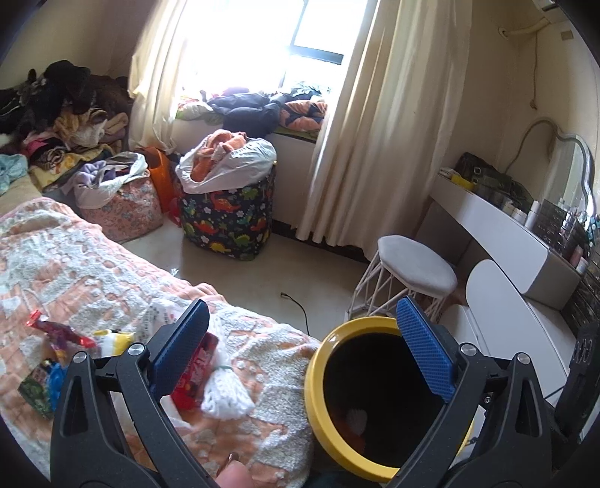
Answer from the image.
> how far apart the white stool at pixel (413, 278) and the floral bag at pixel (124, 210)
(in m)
Somewhere around 1.36 meters.
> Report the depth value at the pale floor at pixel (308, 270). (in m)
It's roughly 1.30 meters from the lens.
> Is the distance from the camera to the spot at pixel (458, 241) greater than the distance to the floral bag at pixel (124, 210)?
yes
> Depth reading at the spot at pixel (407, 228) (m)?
I'd estimate 1.26 meters.
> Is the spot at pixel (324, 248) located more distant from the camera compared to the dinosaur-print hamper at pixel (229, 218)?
yes
